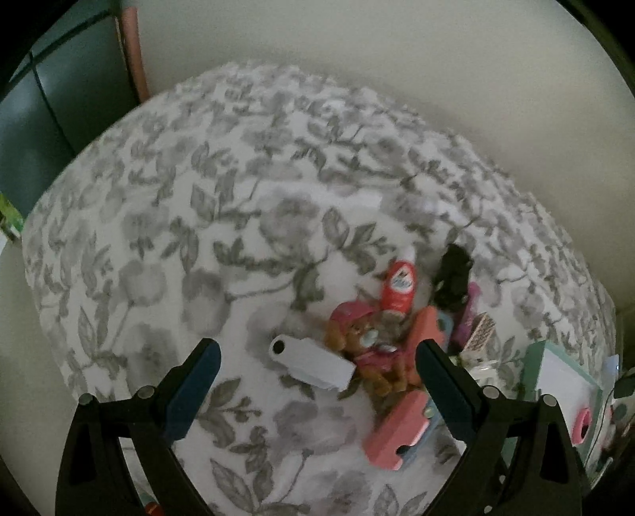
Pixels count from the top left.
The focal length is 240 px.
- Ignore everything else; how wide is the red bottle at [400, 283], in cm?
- Approx. 2.7 cm
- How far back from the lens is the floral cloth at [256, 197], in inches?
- Approx. 9.5 in
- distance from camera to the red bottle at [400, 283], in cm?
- Approx. 20.0 cm
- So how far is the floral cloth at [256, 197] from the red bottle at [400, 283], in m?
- Approx. 0.165 m
